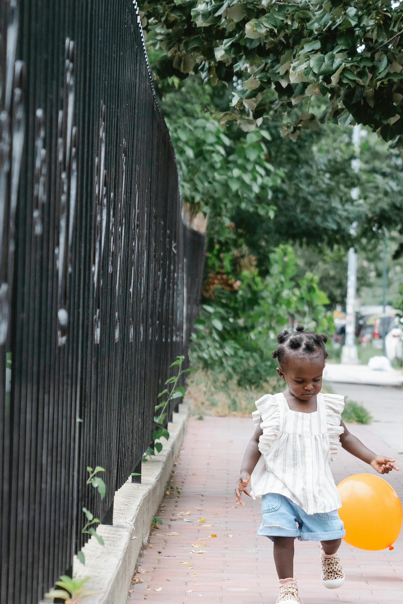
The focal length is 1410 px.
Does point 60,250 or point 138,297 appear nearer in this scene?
point 60,250

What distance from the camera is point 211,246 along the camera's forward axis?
67.6 ft

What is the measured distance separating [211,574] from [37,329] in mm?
2756

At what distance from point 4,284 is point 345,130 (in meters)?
22.4

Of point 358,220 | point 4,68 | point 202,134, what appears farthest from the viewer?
point 358,220

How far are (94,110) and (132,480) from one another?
276cm

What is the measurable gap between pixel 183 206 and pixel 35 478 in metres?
10.8

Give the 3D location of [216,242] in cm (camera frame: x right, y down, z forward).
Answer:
(22, -87, 2062)

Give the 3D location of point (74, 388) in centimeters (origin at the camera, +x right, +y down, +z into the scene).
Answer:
(-39, 27, 440)

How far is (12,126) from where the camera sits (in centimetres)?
320

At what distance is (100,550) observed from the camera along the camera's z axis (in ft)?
15.9

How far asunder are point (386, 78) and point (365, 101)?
27 cm

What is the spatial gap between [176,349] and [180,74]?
121 inches

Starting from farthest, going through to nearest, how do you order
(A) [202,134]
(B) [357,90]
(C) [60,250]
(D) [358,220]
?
(D) [358,220] > (A) [202,134] > (B) [357,90] > (C) [60,250]

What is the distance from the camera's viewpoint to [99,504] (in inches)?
202

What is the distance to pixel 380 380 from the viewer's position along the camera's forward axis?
3114 centimetres

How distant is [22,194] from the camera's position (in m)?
3.40

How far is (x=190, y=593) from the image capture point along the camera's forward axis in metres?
5.65

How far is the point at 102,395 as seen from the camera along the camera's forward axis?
5265 mm

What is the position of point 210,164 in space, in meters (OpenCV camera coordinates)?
(0.11, -1.61, 16.56)

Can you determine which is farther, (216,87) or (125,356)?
(216,87)

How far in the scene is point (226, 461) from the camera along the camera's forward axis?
1101 cm
